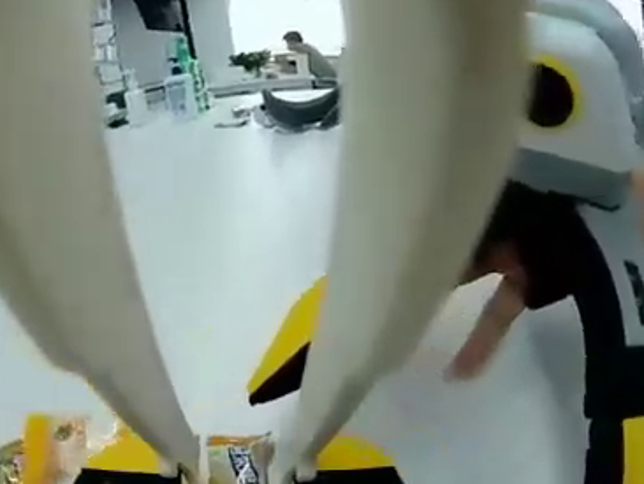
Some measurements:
Prompt: The white table at (212, 238) — depth (mm)?
Response: 304 mm

Prompt: Is the surface at (259, 99) nearer than 850 mm to the camera or not? Write 1 for yes and 0 for no.
Response: 0

Prompt: The surface at (136, 34) nearer to the lens than the surface at (509, 271)? Write 1 for yes and 0 for no.
Response: 0

Prompt: Does the surface at (280, 162) lie farther from the camera than the surface at (264, 245)? Write 1 for yes and 0 for no.
Response: 1

Prompt: Give me the range from the camera to the surface at (296, 120). In mm, please.
Response: 694 mm

Prompt: Find the distance between the surface at (270, 150) and the camera. In mm, please.
Response: 572 mm

Prompt: Between the surface at (509, 271) and the white table at (212, 238), what's the distance (mm)?
Response: 232 mm

Prompt: how far the surface at (280, 162) from the surface at (296, 120)
In mm, please.
Response: 225 mm

